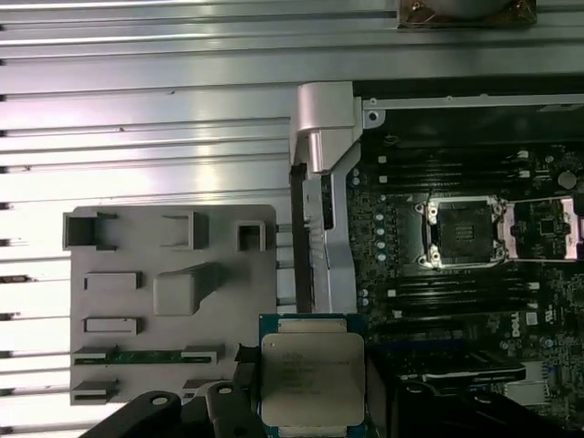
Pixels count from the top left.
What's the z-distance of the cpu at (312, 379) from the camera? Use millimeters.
149 millimeters

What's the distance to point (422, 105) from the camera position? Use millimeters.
235 millimeters

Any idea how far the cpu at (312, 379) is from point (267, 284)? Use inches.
9.5 inches

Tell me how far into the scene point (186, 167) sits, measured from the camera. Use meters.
0.395 meters

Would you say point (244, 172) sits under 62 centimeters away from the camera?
yes

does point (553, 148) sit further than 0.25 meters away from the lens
yes

